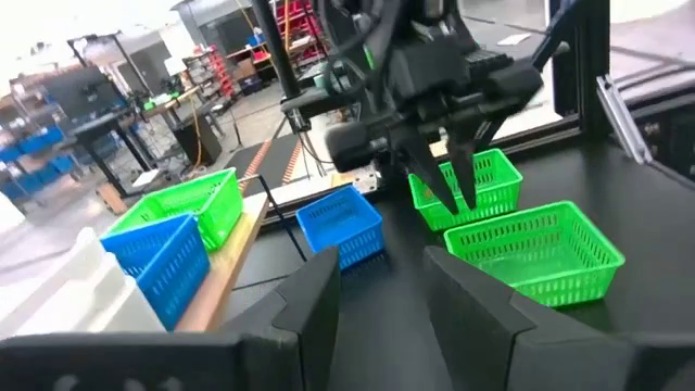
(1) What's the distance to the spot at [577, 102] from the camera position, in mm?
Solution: 618 mm
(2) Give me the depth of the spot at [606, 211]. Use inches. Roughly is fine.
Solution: 19 in
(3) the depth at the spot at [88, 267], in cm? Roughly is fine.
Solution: 22 cm
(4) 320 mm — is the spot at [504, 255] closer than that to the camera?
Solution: No
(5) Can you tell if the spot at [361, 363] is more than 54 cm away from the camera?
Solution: No
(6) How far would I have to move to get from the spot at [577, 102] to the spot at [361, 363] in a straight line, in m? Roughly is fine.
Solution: 0.57 m
